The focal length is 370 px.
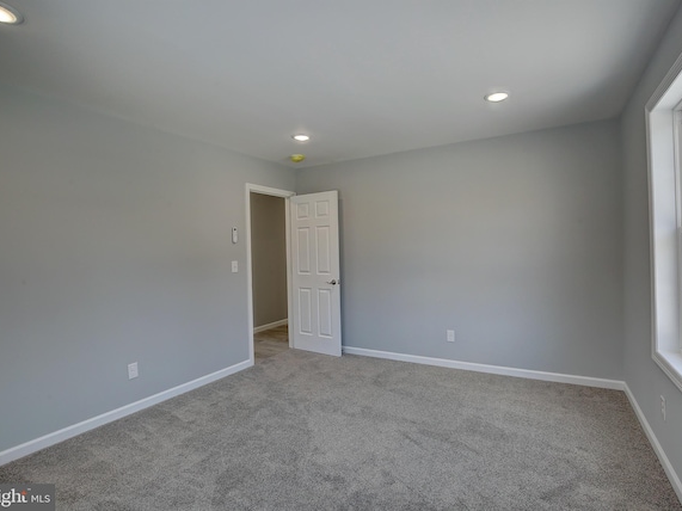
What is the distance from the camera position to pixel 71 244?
8.92 feet

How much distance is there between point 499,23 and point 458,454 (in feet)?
8.11

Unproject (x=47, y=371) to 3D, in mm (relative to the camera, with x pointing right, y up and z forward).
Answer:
(-2014, -800, 2591)

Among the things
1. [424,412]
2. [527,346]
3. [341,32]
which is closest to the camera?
[341,32]

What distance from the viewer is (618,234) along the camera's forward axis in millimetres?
3099

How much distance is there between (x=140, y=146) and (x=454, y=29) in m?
2.66

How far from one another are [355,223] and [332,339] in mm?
1464

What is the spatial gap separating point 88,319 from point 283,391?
1.69 meters

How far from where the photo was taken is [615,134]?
3097 millimetres

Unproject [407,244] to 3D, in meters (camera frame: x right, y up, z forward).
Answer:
(0.78, 0.13, 4.17)

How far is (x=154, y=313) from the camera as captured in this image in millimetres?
3260

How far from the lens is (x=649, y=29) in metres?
1.84

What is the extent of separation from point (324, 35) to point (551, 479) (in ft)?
8.92

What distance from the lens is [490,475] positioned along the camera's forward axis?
2.06m

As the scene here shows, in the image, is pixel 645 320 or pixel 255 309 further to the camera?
pixel 255 309

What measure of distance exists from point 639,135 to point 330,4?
2293 mm

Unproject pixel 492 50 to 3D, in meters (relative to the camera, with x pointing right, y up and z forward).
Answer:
(0.87, 1.17, 2.05)

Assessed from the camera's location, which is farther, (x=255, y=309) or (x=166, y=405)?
(x=255, y=309)

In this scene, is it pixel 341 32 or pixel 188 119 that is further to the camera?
pixel 188 119

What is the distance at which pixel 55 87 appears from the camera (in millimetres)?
2502

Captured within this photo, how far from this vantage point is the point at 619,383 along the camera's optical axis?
3163 mm

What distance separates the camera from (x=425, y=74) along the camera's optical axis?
91.7 inches

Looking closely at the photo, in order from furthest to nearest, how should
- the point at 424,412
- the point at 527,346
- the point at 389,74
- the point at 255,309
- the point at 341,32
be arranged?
the point at 255,309 → the point at 527,346 → the point at 424,412 → the point at 389,74 → the point at 341,32
